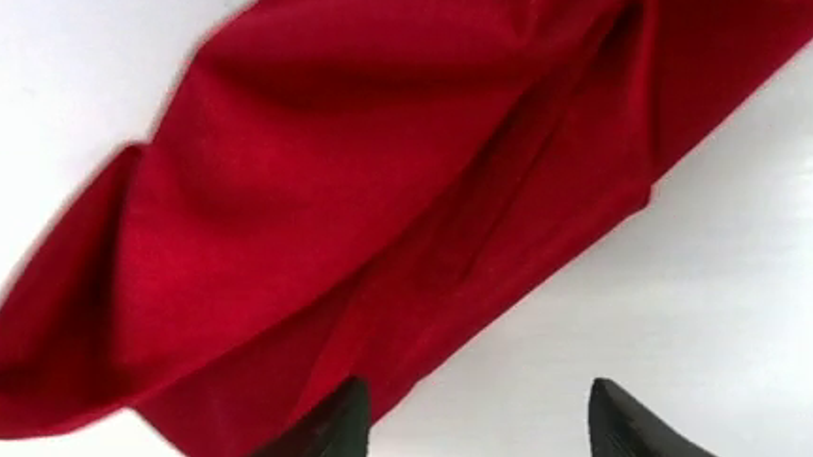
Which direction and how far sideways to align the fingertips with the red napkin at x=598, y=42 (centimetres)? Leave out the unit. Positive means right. 2.5
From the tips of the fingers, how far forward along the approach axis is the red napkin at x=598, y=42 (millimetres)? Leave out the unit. 56
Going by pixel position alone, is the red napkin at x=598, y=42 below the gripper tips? no
